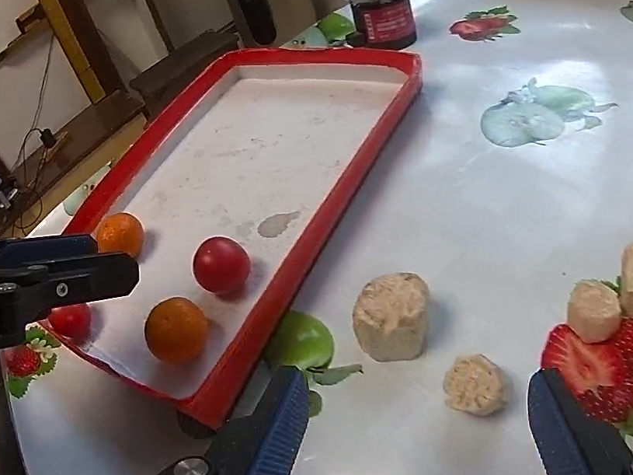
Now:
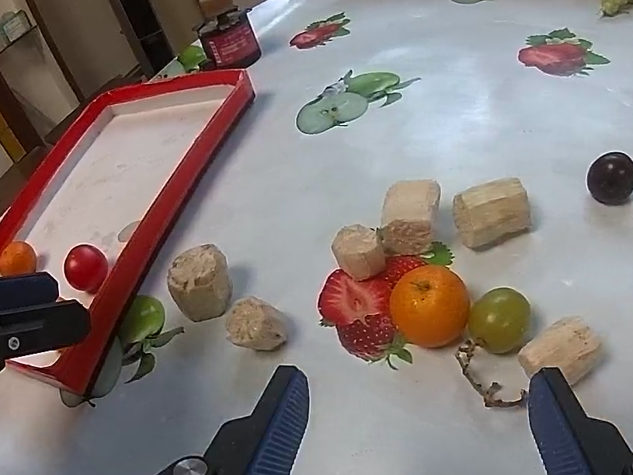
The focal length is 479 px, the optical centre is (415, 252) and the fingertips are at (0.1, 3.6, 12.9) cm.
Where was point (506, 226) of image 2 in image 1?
out of view
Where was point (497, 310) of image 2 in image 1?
out of view
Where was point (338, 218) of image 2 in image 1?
[555, 261]
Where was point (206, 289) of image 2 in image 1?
[409, 331]
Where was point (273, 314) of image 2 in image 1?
[504, 379]
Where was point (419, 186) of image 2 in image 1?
out of view
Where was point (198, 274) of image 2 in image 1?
[403, 312]
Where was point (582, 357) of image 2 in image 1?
out of view
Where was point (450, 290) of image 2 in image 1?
out of view
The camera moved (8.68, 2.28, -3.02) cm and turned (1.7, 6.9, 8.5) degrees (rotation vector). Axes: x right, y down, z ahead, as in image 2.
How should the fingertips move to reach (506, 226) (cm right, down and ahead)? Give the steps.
Match in image 1: out of view, so can't triangulate
Depth ≈ 23.1 cm
Right of the camera = (x - centre x) · depth / focal length = (506 - 415) · 23.1 / 479 = 4.4 cm
Down from the camera = (y - centre y) · depth / focal length = (226 - 252) · 23.1 / 479 = -1.3 cm
Offset = (right, down, depth) - fingertips = (4.4, -1.3, 23.1) - (0.1, 3.6, 12.9) = (4.3, -4.9, 10.2) cm
Between the fingers? no
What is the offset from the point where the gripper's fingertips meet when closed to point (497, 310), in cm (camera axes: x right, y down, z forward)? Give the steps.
Match in image 1: out of view, so can't triangulate
Depth ≈ 19.1 cm
Right of the camera = (x - centre x) · depth / focal length = (497 - 415) · 19.1 / 479 = 3.3 cm
Down from the camera = (y - centre y) · depth / focal length = (310 - 252) · 19.1 / 479 = 2.3 cm
Offset = (right, down, depth) - fingertips = (3.3, 2.3, 19.1) - (0.1, 3.6, 12.9) = (3.2, -1.3, 6.2) cm
Between the fingers? no
